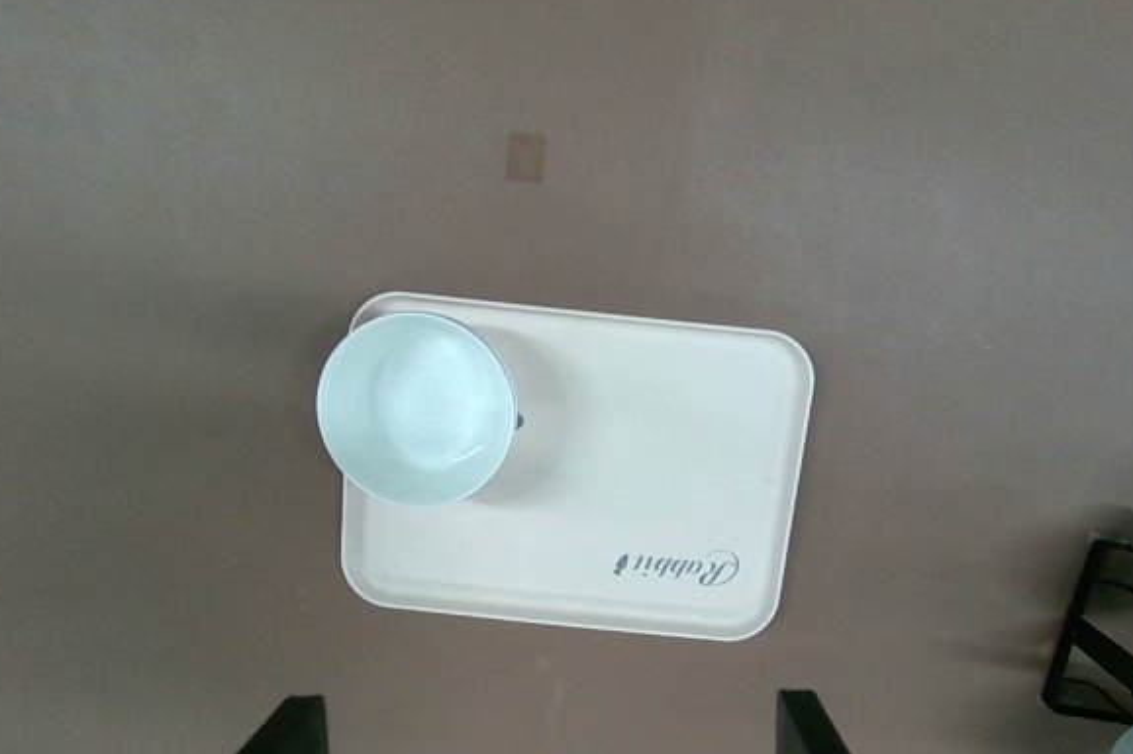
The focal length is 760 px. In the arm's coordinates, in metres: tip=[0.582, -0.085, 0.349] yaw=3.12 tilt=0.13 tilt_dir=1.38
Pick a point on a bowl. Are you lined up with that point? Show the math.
Bowl: at (416, 412)
Where the gripper would land: (600, 396)
Gap right in the picture ~ -0.120 m
Gap up in the picture ~ -0.006 m
Picture right, in the arm's axes = (cos(yaw), sin(yaw)) = (cos(3.12), sin(3.12)) = (-1.000, 0.022)
Picture up, in the arm's axes = (-sin(yaw), cos(yaw)) = (-0.022, -1.000)
Move = gap right * picture right + gap up * picture up = -0.120 * (-1.000, 0.022) + (-0.006) * (-0.022, -1.000) = (0.120, 0.003) m
Target = tip + move = (0.582, -0.085) + (0.120, 0.003) = (0.702, -0.082) m
Distance to move = sqrt(0.120**2 + 0.003**2) = 0.120 m
Lined up (within 0.02 m)? 0.120 >= 0.02, so no
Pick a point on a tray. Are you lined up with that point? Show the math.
Tray: at (634, 514)
Where the gripper would land: (600, 396)
Gap right in the picture ~ 0.022 m
Gap up in the picture ~ -0.083 m
Picture right, in the arm's axes = (cos(yaw), sin(yaw)) = (cos(3.12), sin(3.12)) = (-1.000, 0.022)
Picture up, in the arm's axes = (-sin(yaw), cos(yaw)) = (-0.022, -1.000)
Move = gap right * picture right + gap up * picture up = 0.022 * (-1.000, 0.022) + (-0.083) * (-0.022, -1.000) = (-0.020, 0.083) m
Target = tip + move = (0.582, -0.085) + (-0.020, 0.083) = (0.562, -0.002) m
Distance to move = sqrt((-0.020)**2 + 0.083**2) = 0.085 m
Lined up (within 0.02 m)? 0.085 >= 0.02, so no
